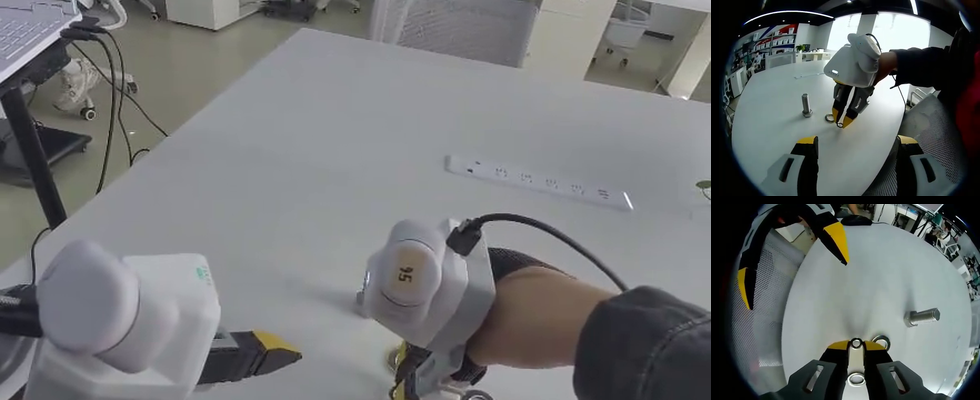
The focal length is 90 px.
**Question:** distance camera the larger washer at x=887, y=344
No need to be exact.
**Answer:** About 12 centimetres.

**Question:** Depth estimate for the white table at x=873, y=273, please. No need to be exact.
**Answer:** About 16 centimetres.

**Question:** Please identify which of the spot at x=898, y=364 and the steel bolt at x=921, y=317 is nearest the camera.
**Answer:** The spot at x=898, y=364.

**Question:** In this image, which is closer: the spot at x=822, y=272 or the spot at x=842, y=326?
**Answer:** The spot at x=842, y=326.

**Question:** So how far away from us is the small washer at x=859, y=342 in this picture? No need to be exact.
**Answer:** About 12 centimetres.

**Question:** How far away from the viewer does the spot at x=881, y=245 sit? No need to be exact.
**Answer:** About 18 centimetres.

